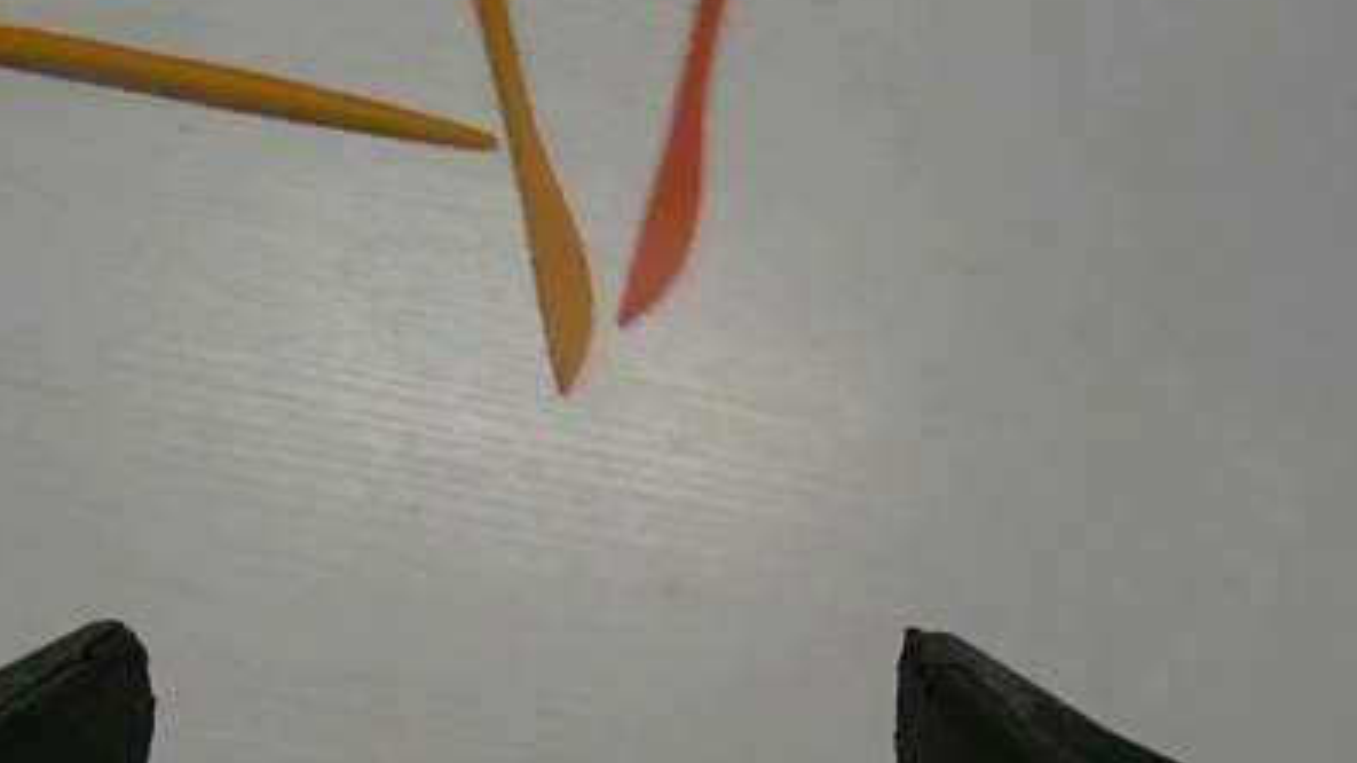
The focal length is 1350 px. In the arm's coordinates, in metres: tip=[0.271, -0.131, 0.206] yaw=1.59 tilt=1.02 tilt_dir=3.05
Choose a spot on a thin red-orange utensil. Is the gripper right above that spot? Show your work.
Thin red-orange utensil: at (671, 218)
Spot straight below the gripper: (411, 672)
Error right in the picture ~ 0.067 m
Error up in the picture ~ 0.121 m
Picture right, in the arm's axes = (cos(yaw), sin(yaw)) = (cos(1.59), sin(1.59)) = (-0.019, 1.000)
Picture up, in the arm's axes = (-sin(yaw), cos(yaw)) = (-1.000, -0.019)
Move = error right * picture right + error up * picture up = 0.067 * (-0.019, 1.000) + 0.121 * (-1.000, -0.019) = (-0.122, 0.065) m
Goal = tip + move = (0.271, -0.131) + (-0.122, 0.065) = (0.149, -0.066) m
Distance to move = sqrt((-0.122)**2 + 0.065**2) = 0.138 m
Lined up (within 0.02 m)? 0.138 >= 0.02, so no
